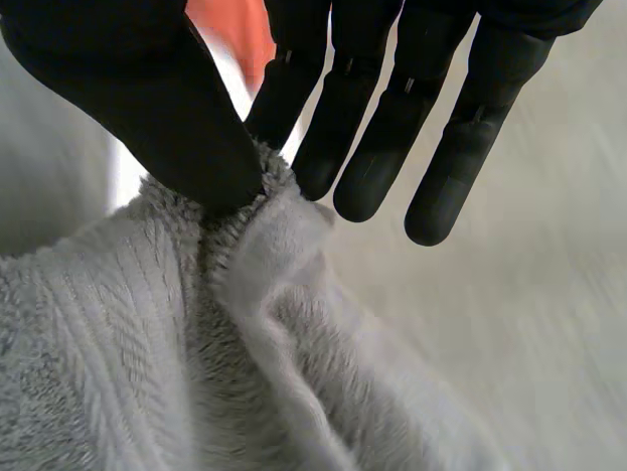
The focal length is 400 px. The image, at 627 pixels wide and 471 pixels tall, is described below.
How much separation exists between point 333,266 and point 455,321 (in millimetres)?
223

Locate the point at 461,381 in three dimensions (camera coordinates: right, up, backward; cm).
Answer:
(21.6, -21.3, -58.0)

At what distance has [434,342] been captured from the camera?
0.611 meters

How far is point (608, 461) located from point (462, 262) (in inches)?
11.99

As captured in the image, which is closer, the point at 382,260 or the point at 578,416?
the point at 578,416

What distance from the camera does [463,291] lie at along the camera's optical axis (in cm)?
62.4

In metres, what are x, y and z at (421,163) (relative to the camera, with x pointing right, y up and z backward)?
(0.197, 0.132, -0.728)

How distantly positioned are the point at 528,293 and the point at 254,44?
0.532 m

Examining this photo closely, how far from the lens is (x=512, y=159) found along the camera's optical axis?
672 mm

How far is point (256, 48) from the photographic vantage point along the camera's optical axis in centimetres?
53.4

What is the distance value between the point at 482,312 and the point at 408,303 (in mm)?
112

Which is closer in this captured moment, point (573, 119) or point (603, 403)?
point (603, 403)

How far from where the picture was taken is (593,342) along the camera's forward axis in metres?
0.543

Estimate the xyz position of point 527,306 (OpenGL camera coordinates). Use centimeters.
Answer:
(31.6, -10.4, -58.6)

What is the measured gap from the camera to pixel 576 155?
63.9cm

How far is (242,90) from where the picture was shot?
537 mm

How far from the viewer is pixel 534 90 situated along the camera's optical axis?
0.702m

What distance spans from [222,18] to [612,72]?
2.099 ft

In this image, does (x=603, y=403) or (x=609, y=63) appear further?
(x=609, y=63)

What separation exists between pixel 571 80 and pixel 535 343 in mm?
459

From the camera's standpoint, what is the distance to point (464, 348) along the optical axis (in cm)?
59.4
